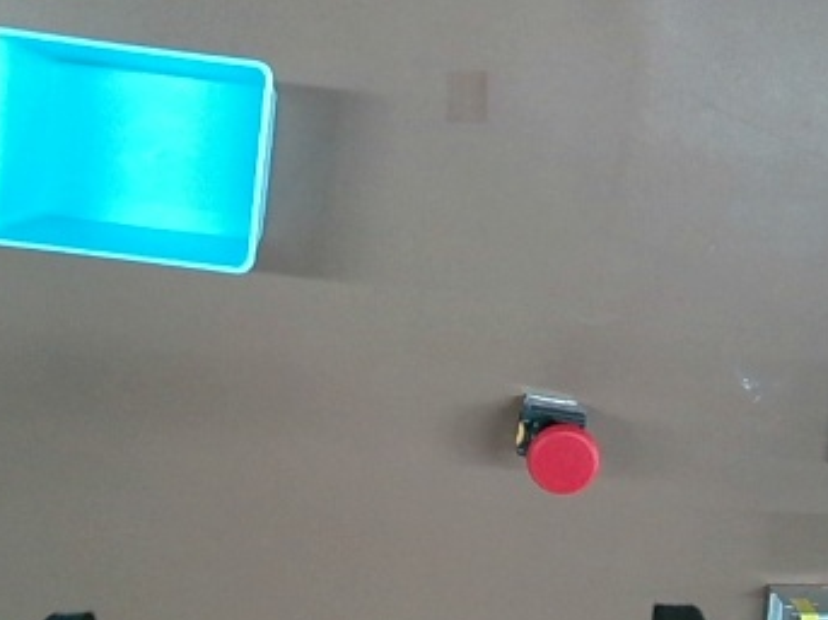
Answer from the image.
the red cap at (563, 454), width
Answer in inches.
Best guess: 1.5 inches.
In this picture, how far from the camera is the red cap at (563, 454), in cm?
Looks like 49.9 centimeters.
